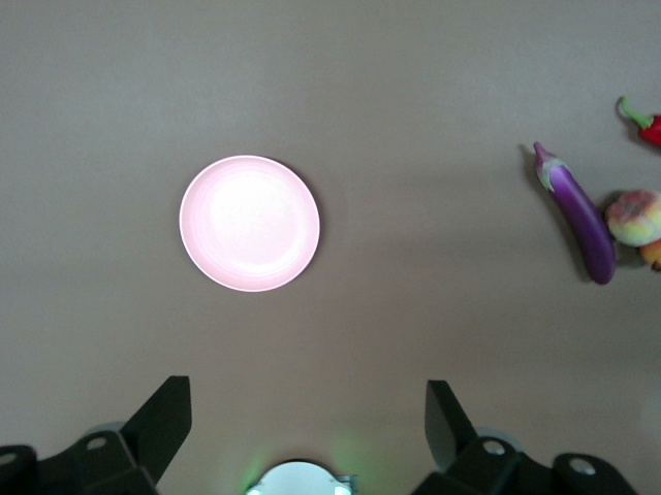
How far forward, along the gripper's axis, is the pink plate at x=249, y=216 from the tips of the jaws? About 43 cm
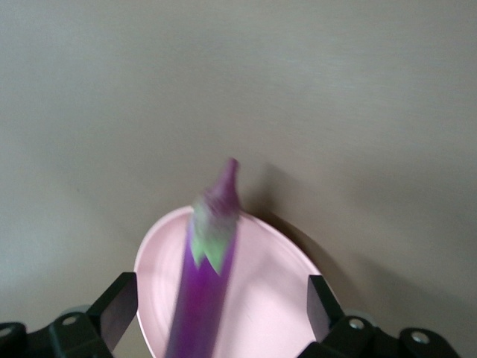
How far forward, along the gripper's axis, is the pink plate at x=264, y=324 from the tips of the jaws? About 7 cm
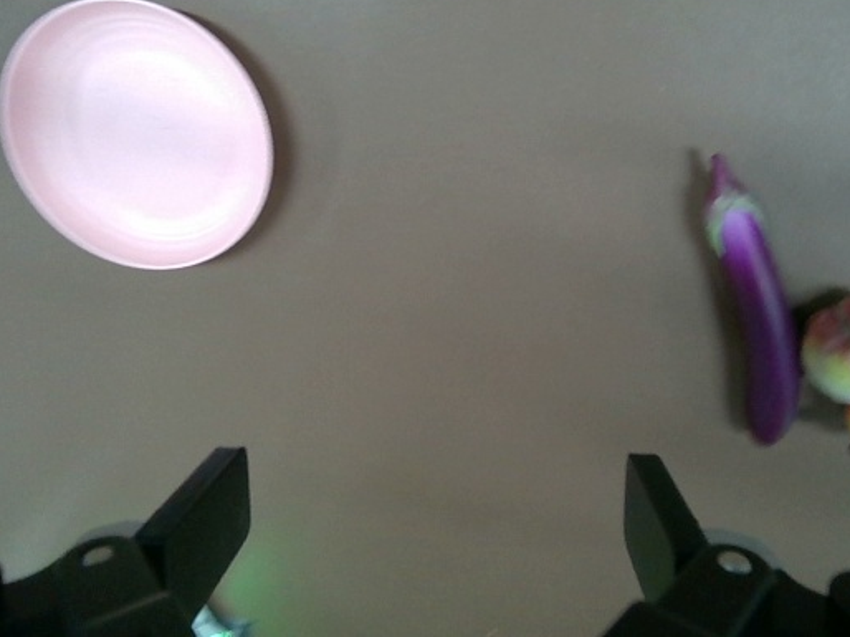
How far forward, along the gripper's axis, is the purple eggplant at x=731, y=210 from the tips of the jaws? About 29 cm
